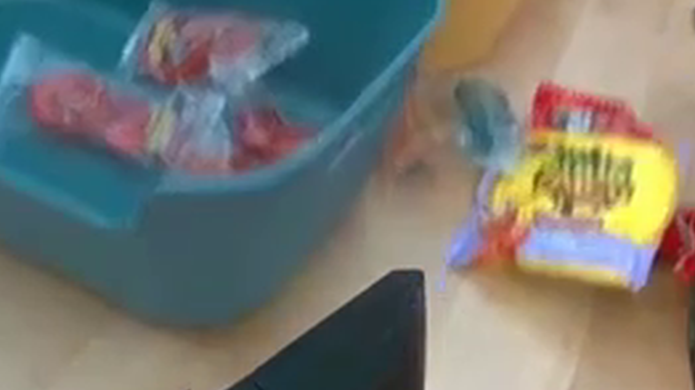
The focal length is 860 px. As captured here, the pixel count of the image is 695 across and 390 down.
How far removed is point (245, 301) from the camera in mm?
271

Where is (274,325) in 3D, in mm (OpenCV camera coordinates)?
(-22, 41, 284)

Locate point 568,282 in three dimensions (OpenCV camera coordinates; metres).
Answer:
(0.082, 0.032, 0.310)

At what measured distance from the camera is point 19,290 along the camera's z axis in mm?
282

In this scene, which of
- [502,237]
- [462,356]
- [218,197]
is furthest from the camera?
[502,237]

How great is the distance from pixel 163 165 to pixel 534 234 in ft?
0.427

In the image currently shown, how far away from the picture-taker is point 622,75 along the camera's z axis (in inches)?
16.16

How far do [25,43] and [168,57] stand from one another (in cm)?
4.9

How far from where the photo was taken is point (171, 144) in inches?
12.22

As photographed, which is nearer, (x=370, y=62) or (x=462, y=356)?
(x=462, y=356)

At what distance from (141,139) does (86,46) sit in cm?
7.0

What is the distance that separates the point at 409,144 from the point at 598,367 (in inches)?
4.74

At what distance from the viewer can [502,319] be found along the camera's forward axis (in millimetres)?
295

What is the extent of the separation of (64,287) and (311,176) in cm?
9.5

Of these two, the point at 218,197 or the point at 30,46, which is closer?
the point at 218,197

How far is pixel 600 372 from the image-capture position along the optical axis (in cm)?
28.4

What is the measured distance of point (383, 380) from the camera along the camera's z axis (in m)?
0.079

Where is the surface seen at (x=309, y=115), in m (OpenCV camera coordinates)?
(-0.014, -0.031, 0.344)

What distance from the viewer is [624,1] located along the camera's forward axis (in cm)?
46.2

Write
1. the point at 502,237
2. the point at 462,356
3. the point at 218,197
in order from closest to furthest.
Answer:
the point at 218,197 → the point at 462,356 → the point at 502,237

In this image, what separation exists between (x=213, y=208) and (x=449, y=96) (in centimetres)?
18.2

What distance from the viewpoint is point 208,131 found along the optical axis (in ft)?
1.041
